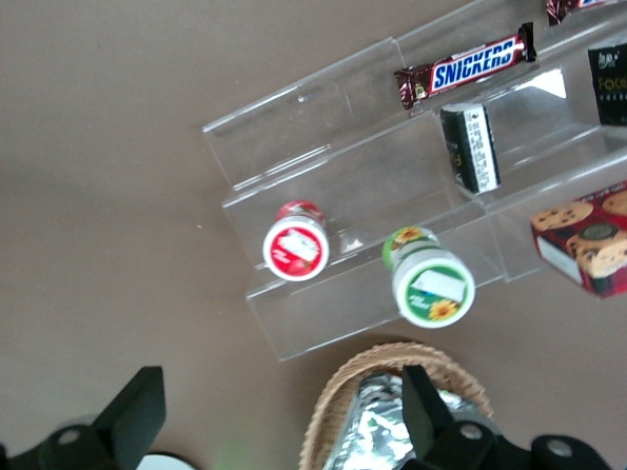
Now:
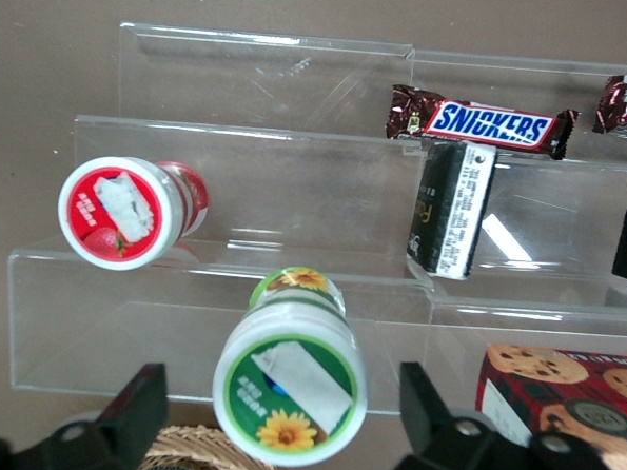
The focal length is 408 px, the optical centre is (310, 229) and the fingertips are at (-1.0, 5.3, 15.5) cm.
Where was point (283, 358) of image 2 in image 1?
[426, 279]
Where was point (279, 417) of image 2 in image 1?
[436, 305]
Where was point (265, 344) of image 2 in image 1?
[414, 277]
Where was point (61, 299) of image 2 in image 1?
[283, 307]
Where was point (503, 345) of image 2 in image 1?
[540, 212]
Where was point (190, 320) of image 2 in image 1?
[353, 285]
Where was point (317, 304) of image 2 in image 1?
[426, 247]
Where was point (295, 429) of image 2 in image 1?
[445, 307]
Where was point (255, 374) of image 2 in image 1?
[416, 292]
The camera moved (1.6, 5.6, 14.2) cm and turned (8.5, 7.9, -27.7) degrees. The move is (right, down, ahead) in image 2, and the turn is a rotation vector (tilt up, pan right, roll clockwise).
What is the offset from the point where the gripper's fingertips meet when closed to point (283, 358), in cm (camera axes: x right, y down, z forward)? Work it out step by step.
Same point in image 1: (426, 279)
Lens distortion: small
With the camera's turn undone = (426, 279) rotated by (-8.5, -7.9, 27.7) degrees = (321, 374)
Shift in x = 321 - 283 = 38 px
Pixels from centre = 321 - 310 = 11 px
Depth = (focal length * move right - pixels from centre * move ahead) / shift = (408 * 1.6 - 11 * 14.2) / 38 = (652.8 - 156.2) / 38 = 496.6 / 38 = 13.1 cm
Right of the camera = (x - centre x) * depth / focal length = (283 - 310) * 13.1 / 408 = -0.9 cm
Down from the camera = (y - centre y) * depth / focal length = (358 - 229) * 13.1 / 408 = 4.1 cm
Offset = (right, down, depth) - fingertips = (-0.9, 4.1, 13.1) - (-1.0, 5.3, 15.5) = (0.1, -1.2, -2.4) cm
Would the fingertips close on that exact spot? maybe
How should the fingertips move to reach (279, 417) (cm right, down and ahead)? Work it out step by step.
Same point in image 1: (436, 305)
Lens distortion: small
With the camera's turn undone = (436, 305) rotated by (-8.5, -7.9, 27.7) degrees = (318, 403)
Shift in x = 318 - 279 = 39 px
Pixels from centre = 318 - 310 = 8 px
Depth = (focal length * move right - pixels from centre * move ahead) / shift = (408 * 1.6 - 8 * 14.2) / 39 = (652.8 - 113.6) / 39 = 539.2 / 39 = 13.8 cm
Right of the camera = (x - centre x) * depth / focal length = (279 - 310) * 13.8 / 408 = -1.0 cm
Down from the camera = (y - centre y) * depth / focal length = (417 - 229) * 13.8 / 408 = 6.4 cm
Offset = (right, down, depth) - fingertips = (-1.0, 6.4, 13.8) - (-1.0, 5.3, 15.5) = (0.0, 1.1, -1.7) cm
Would the fingertips close on that exact spot? yes
